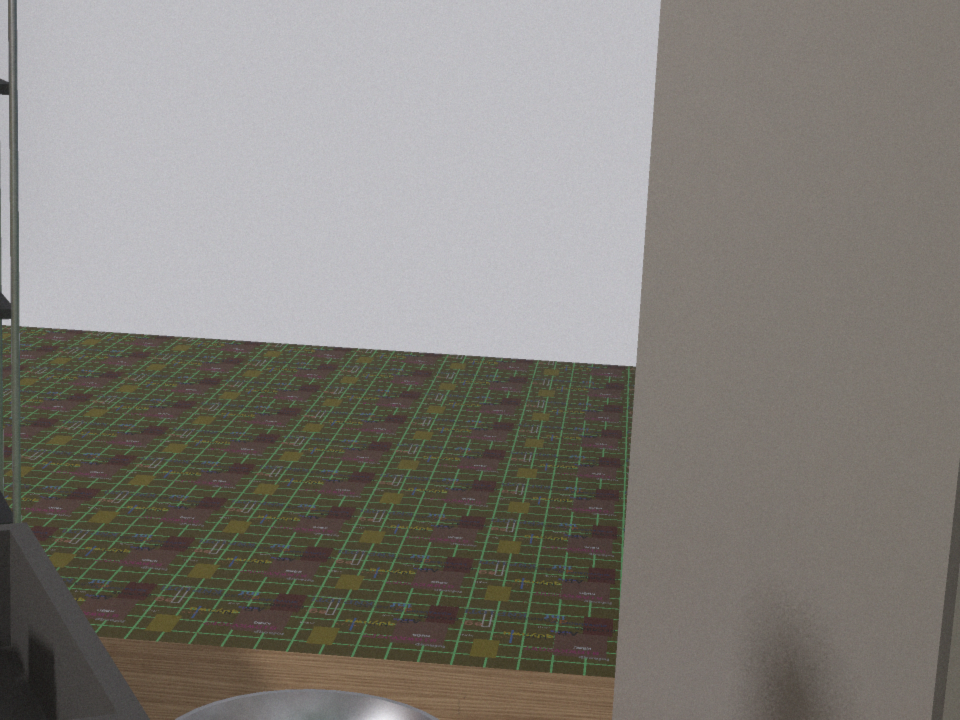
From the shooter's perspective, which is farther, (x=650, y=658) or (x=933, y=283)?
(x=650, y=658)

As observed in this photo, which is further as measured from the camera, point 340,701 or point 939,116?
point 340,701

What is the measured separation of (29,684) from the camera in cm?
97.7

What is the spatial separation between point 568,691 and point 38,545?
12.51 inches

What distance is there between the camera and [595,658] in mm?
2920

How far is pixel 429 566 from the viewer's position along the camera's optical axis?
3.344 meters

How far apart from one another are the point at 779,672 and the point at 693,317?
151 mm

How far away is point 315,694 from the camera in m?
0.886

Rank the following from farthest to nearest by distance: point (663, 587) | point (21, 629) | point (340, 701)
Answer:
1. point (21, 629)
2. point (340, 701)
3. point (663, 587)

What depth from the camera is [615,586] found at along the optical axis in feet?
10.767

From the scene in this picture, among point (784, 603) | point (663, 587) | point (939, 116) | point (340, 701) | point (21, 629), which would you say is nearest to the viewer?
point (939, 116)

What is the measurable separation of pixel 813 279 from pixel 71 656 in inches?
17.05

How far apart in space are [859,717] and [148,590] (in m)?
2.635

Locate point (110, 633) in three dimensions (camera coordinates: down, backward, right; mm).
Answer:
(462, -2927, -624)

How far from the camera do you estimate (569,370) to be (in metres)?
5.147

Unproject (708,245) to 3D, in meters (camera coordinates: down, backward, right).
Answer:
(-0.047, -0.712, 0.094)

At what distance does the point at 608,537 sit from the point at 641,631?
2816 mm

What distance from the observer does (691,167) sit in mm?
722

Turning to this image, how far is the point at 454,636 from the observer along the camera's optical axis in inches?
117.67

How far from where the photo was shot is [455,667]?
1.041 metres

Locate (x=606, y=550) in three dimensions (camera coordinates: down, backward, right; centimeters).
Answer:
(38.4, -349.2, 25.5)

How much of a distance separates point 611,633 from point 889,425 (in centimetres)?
247.9
